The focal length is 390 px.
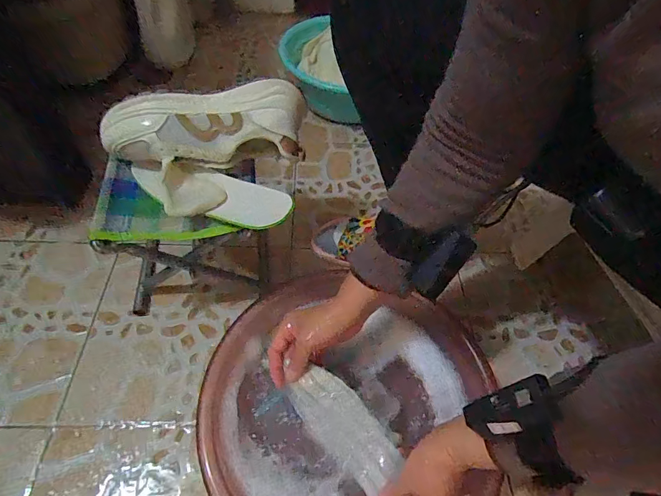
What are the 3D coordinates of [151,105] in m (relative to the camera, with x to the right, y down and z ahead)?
(-0.218, -0.173, 0.473)

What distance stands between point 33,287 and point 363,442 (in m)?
0.55

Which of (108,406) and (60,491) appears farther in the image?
(108,406)

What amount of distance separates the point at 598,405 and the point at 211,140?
0.48m

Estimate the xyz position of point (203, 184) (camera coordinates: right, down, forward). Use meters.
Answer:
(-0.163, -0.082, 0.501)

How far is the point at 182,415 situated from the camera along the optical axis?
0.53 meters

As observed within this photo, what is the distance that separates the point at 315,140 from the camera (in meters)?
0.86

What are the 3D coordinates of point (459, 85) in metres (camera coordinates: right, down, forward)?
(0.105, -0.133, 0.317)

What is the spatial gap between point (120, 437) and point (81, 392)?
89 millimetres

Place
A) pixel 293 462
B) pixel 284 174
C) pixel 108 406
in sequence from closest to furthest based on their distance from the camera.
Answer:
pixel 293 462, pixel 108 406, pixel 284 174

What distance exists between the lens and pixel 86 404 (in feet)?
1.73

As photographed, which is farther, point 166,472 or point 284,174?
point 284,174

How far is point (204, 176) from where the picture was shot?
0.52 meters

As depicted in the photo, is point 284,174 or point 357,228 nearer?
point 357,228

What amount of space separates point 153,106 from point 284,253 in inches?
11.96

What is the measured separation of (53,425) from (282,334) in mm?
326

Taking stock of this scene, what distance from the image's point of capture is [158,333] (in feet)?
1.94

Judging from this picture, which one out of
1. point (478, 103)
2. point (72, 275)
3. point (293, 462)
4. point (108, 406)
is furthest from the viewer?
point (72, 275)

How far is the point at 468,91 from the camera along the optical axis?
0.32 meters

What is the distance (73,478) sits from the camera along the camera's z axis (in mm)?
481

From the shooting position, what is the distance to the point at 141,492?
480mm

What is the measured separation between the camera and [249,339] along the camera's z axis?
1.662ft

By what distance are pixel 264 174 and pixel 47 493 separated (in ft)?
1.92
